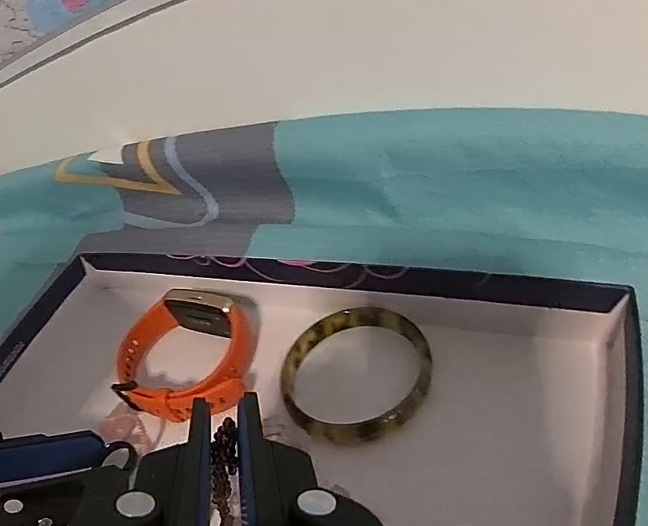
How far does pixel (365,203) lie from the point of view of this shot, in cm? Approx. 28.2 centimeters
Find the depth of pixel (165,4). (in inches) Approx. 10.1 inches
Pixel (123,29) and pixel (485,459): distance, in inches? Approx. 12.8 inches
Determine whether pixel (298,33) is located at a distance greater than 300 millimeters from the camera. No
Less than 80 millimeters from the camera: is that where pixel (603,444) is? No
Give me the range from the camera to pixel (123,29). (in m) Approx. 0.282 meters
